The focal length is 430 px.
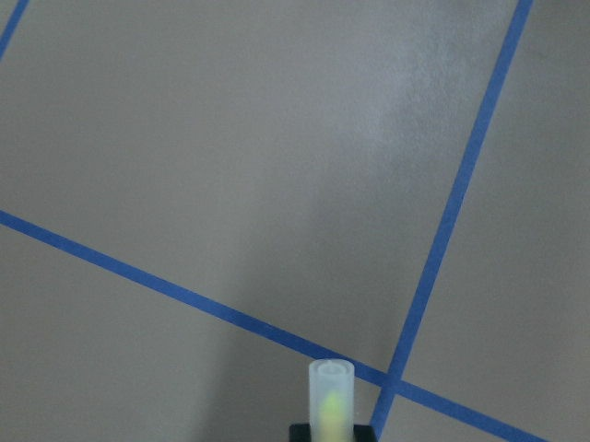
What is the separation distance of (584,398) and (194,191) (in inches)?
12.10

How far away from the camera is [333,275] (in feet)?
1.01

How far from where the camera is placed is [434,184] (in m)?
0.31

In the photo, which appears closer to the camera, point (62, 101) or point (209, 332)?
point (209, 332)

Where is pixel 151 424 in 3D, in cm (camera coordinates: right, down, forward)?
(-10.5, 15.0, 31.0)

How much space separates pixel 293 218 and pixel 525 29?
22.5cm

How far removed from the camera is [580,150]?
30.0 centimetres

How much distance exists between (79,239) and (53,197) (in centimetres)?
4.3

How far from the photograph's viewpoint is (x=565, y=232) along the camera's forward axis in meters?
0.29

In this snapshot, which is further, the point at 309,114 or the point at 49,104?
the point at 49,104

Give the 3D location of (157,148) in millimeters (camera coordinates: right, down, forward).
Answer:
(-110, -57, 340)

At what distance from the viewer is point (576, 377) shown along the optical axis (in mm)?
281

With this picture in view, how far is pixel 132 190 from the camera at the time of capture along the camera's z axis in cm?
33.7

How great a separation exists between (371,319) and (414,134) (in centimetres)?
14.0

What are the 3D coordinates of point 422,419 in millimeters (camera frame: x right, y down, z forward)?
(87, 136, 288)

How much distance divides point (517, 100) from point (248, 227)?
0.22 metres

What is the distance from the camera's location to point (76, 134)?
0.35m

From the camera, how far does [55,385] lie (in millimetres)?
322

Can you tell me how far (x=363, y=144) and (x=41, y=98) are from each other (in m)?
0.27

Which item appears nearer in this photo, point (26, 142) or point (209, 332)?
point (209, 332)

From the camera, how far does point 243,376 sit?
307mm

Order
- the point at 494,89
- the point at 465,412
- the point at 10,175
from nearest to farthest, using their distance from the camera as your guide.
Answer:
the point at 465,412, the point at 494,89, the point at 10,175

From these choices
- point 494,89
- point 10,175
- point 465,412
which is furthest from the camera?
point 10,175
